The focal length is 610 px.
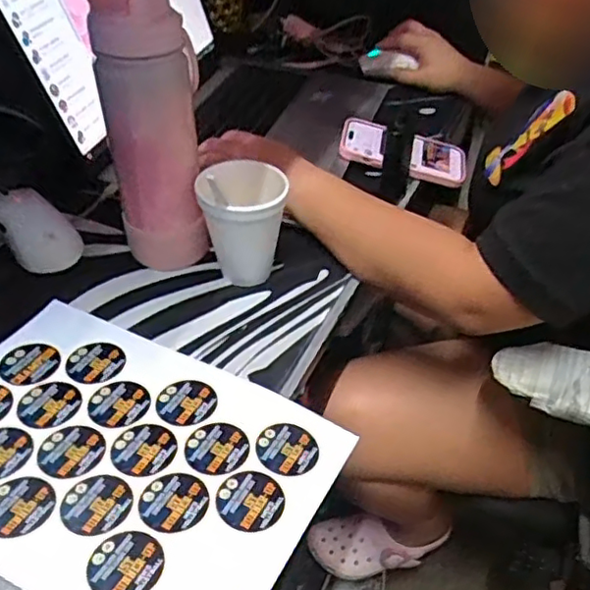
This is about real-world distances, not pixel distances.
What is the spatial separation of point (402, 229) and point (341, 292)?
0.079 meters

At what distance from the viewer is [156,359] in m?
0.508

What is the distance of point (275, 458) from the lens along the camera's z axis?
434mm

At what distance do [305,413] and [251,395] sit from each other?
45 millimetres

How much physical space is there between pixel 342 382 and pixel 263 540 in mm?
317

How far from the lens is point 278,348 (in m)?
0.518

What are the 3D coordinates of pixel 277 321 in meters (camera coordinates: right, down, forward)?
(-0.015, 0.026, 0.544)

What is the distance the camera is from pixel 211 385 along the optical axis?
486 millimetres

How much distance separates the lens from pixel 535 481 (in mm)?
688

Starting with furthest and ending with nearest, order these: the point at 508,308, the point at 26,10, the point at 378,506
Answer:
the point at 378,506, the point at 26,10, the point at 508,308

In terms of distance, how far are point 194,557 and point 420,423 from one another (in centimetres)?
36.5

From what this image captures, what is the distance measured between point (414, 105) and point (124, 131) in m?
0.471

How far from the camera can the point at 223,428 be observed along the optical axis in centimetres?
45.0

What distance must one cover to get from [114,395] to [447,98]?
0.644 m

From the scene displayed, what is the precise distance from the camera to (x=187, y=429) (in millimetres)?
451

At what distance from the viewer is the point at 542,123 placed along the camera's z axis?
58.7cm

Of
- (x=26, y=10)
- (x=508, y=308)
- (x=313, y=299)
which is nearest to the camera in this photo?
(x=508, y=308)

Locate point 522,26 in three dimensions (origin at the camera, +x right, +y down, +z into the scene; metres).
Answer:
(0.390, -0.447, 1.101)

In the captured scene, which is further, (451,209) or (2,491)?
(451,209)

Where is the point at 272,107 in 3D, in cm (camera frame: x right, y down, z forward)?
(-3.2, -27.6, 98.1)

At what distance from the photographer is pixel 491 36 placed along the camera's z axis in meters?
1.124

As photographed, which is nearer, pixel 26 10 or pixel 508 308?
pixel 508 308

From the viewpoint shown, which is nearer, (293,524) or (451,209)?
(293,524)
